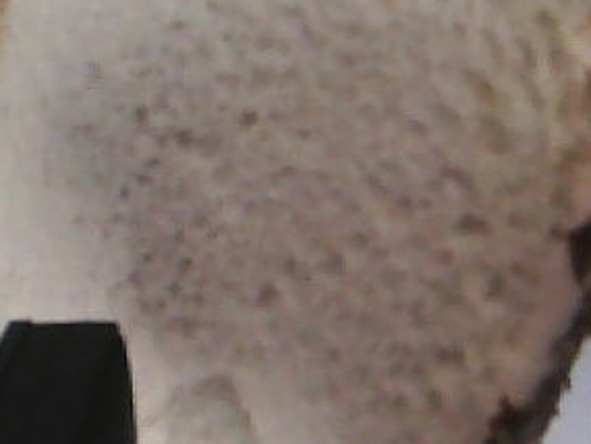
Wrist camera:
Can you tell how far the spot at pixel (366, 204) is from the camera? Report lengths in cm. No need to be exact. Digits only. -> 12
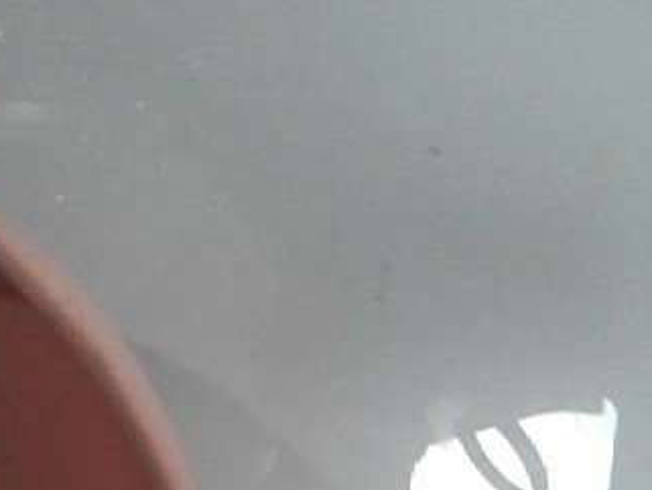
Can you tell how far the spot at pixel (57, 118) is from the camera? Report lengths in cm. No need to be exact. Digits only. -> 17
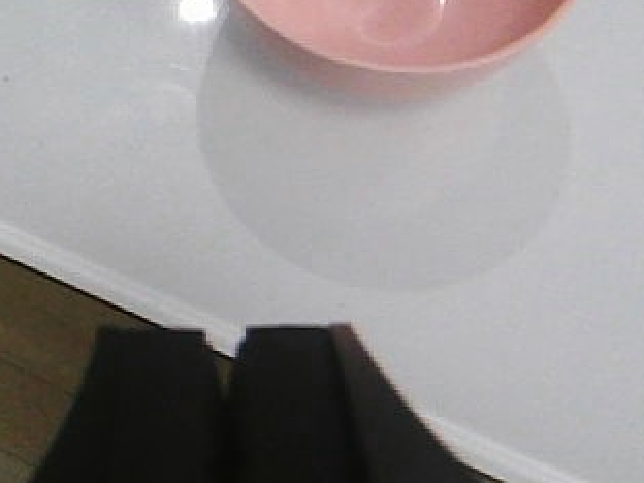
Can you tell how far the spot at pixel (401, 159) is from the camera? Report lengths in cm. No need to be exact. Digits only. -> 38
